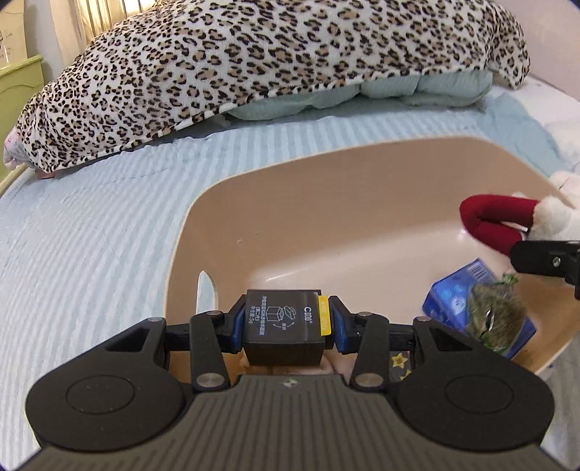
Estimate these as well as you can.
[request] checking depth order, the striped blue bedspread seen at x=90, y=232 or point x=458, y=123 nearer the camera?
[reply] the striped blue bedspread seen at x=90, y=232
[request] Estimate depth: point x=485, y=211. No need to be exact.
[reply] approx. 12 cm
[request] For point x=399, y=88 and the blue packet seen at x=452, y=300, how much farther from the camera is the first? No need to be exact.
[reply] approx. 35 cm
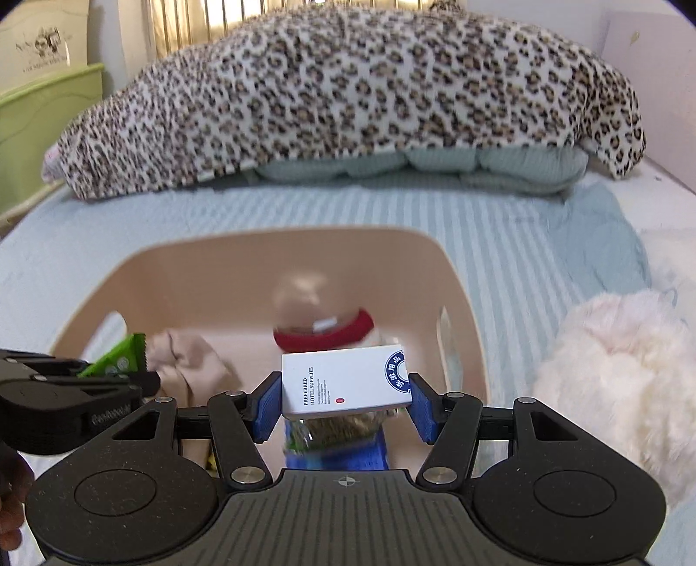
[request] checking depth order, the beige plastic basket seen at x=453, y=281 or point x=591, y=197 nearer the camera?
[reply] the beige plastic basket seen at x=453, y=281
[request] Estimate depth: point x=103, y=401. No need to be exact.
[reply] approx. 12 cm
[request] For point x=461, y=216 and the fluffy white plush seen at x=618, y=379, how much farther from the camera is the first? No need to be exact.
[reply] approx. 32 cm
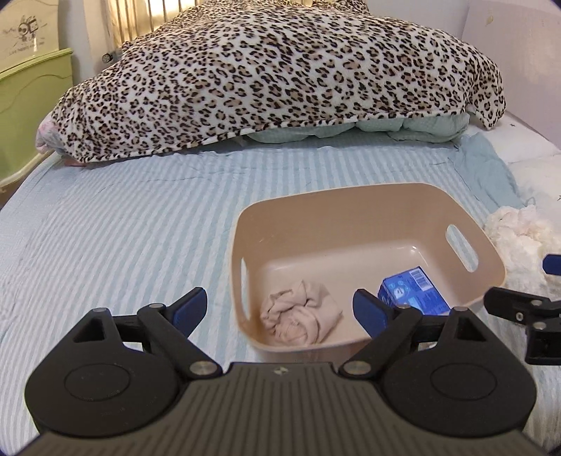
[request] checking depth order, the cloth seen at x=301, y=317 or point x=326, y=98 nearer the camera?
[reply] the cloth seen at x=301, y=317
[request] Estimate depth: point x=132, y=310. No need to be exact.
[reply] approx. 33 cm
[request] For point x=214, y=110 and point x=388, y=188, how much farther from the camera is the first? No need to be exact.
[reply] approx. 24 cm
